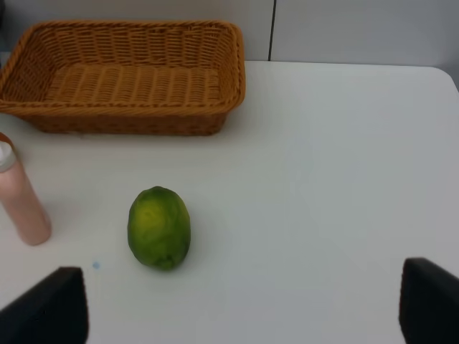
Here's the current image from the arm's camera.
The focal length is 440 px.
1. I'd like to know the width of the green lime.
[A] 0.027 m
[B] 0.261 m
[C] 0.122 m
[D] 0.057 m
D
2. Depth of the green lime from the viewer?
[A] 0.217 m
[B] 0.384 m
B
